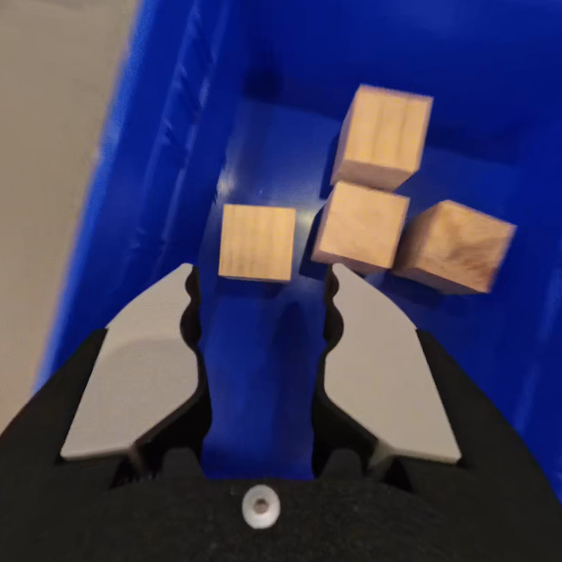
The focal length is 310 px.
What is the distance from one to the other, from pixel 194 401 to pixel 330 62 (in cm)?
20.1

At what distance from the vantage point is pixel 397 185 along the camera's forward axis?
0.193 meters

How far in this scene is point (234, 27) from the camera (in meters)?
0.171

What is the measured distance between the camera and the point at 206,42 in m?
0.147

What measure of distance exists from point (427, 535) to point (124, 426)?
5.7 cm

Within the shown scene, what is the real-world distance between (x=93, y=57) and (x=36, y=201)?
0.344 ft

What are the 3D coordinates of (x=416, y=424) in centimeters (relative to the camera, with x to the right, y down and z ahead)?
(2.8, 3.0, 6.6)

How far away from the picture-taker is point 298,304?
8.13 inches

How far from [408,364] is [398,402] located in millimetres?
13

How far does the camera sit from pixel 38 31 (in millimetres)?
209

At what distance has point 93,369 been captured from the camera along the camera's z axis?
0.244 feet

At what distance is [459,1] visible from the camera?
0.472ft

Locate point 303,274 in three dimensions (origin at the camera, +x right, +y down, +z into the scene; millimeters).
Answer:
(14, -4, 208)

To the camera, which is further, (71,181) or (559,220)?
(71,181)

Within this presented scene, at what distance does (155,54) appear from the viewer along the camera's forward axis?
11.5 centimetres

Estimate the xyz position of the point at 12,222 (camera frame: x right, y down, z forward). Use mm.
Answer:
(-183, -39, 204)

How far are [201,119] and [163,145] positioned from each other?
0.126ft

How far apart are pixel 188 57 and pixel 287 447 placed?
22.1cm

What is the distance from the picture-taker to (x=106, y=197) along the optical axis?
4.23 inches
